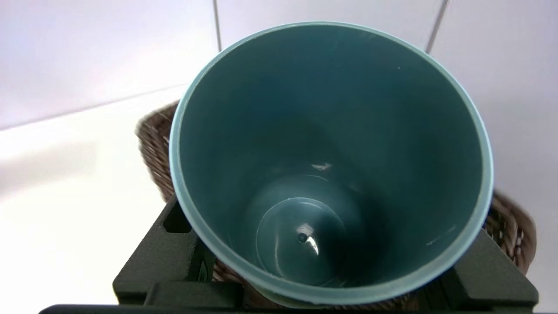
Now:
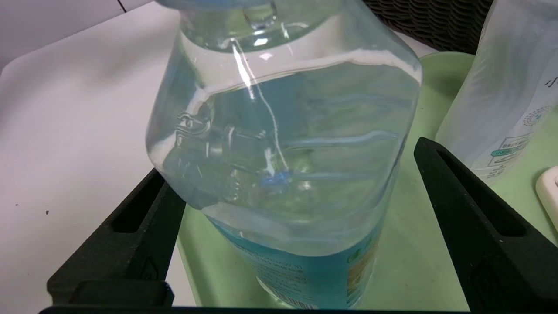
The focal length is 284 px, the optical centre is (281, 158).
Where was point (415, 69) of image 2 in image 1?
out of view
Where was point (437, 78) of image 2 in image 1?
out of view
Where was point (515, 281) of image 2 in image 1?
on the gripper
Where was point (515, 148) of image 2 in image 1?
out of view
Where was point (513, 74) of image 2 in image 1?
out of view
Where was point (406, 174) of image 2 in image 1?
out of view
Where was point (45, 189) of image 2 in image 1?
out of view
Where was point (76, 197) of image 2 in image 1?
out of view
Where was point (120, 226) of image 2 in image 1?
on the gripper
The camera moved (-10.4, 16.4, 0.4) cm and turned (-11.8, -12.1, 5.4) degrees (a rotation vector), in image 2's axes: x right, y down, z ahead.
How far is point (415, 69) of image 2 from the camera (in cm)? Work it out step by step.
In image 1: out of view, so can't triangulate
Depth by eye ~ 23.3 cm
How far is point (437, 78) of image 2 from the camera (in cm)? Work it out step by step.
In image 1: out of view, so can't triangulate
Depth by eye ~ 23.5 cm
